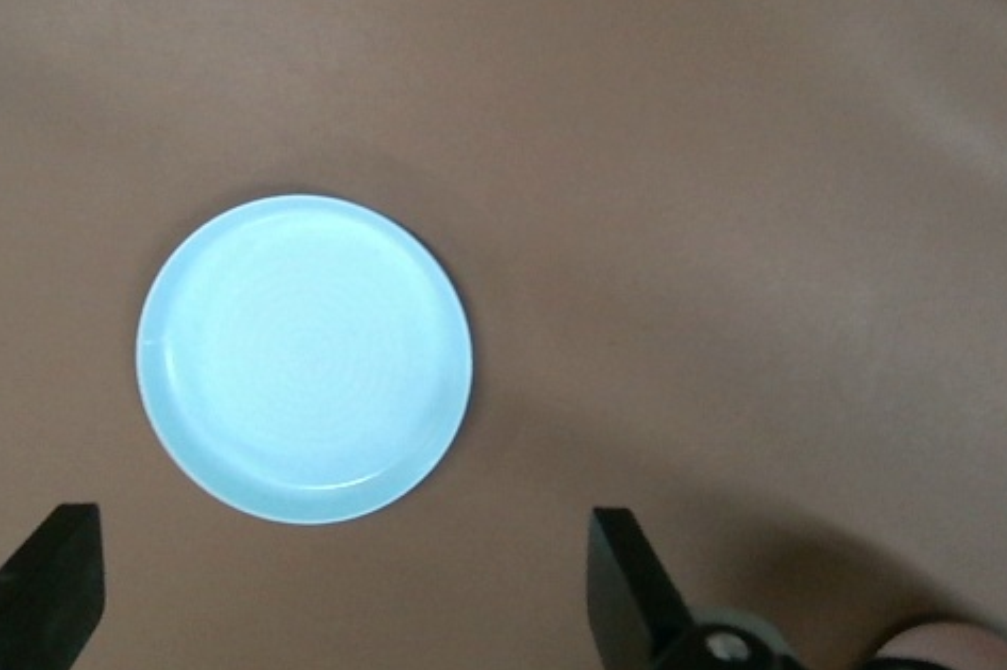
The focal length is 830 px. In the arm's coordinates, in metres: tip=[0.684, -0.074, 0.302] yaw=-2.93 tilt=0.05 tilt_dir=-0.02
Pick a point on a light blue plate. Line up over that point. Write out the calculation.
Light blue plate: at (307, 337)
Where the gripper would land: (404, 311)
Error right in the image: about -0.055 m
Error up in the image: about -0.014 m
Image right, in the arm's axes = (cos(yaw), sin(yaw)) = (cos(-2.93), sin(-2.93)) = (-0.978, -0.210)
Image up, in the arm's axes = (-sin(yaw), cos(yaw)) = (0.210, -0.978)
Move = error right * image right + error up * image up = -0.055 * (-0.978, -0.210) + (-0.014) * (0.210, -0.978) = (0.051, 0.025) m
New position = tip + move = (0.684, -0.074) + (0.051, 0.025) = (0.735, -0.049) m
Length of the move = sqrt(0.051^2 + 0.025^2) = 0.057 m
Lined up before the move (within 0.02 m)? 0.057 >= 0.02, so no
